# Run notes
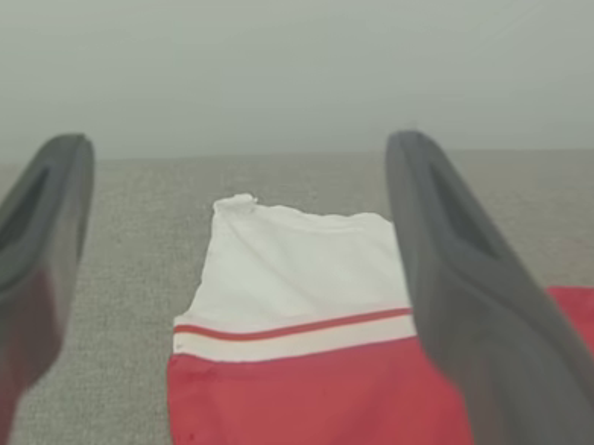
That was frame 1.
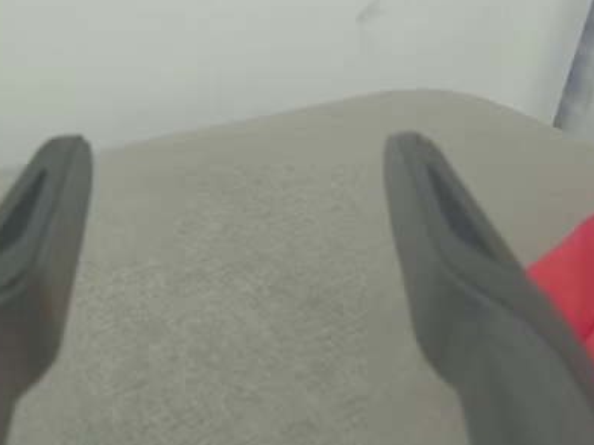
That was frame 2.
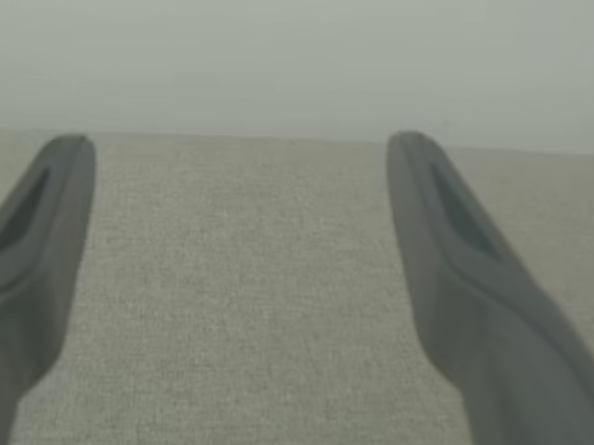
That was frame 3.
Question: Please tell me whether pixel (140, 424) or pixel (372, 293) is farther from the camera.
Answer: Pixel (372, 293)

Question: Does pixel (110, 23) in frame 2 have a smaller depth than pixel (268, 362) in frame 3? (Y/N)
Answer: N

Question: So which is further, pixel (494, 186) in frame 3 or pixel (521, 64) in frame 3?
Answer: Pixel (521, 64) in frame 3

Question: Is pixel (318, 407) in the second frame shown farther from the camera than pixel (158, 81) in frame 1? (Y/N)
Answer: N

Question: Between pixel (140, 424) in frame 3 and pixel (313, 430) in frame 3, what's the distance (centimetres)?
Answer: 6.3 cm

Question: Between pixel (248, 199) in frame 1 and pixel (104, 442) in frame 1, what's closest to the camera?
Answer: Pixel (104, 442) in frame 1

